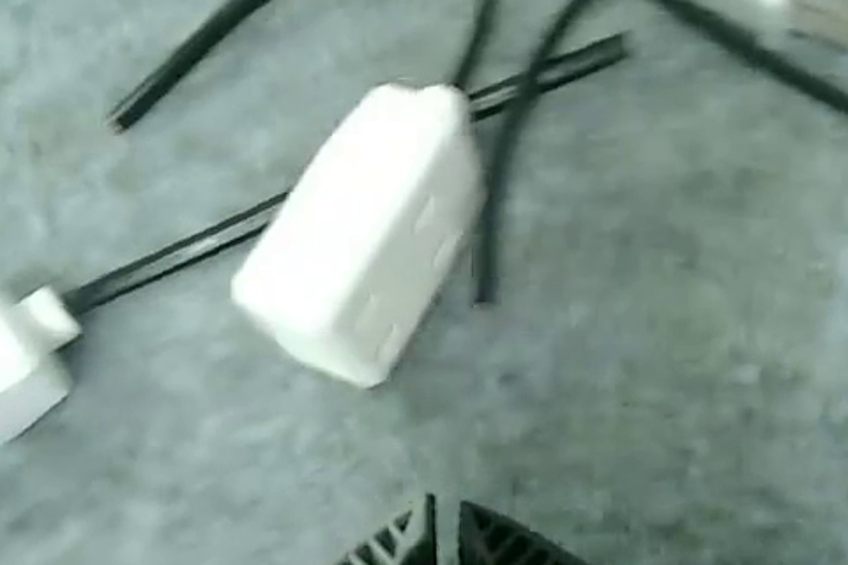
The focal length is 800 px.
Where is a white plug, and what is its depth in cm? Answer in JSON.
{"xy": [343, 276], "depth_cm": 13.2}
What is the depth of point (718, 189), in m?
0.160
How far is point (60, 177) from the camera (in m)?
0.181
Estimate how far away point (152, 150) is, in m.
0.179
